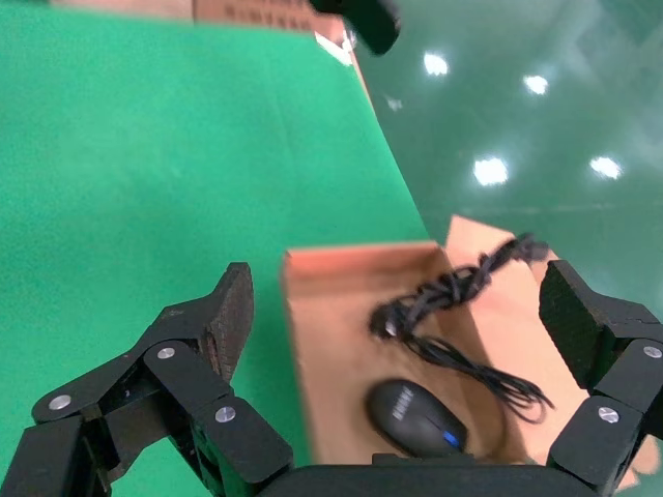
What's the depth to point <164, 50>?
A) 33cm B) 65cm C) 131cm

B

Point <16, 38> or point <369, 421>: which one is farther away from the camera?
A) point <16, 38> B) point <369, 421>

A

What is the distance between the camera and point <139, 246>?
A) 16cm B) 33cm C) 23cm D) 47cm

D

How far does point <459, 370> lie from the point of view of this shot?
A) 68cm B) 44cm

B

Is point <461, 390> at less than 21cm from the camera?
A) No B) Yes

A

What's the depth of point <106, 327> in this frame?
A) 86cm B) 41cm C) 20cm

B

What's the distance between point <459, 370> and point <461, 390>, in cm?

3cm.

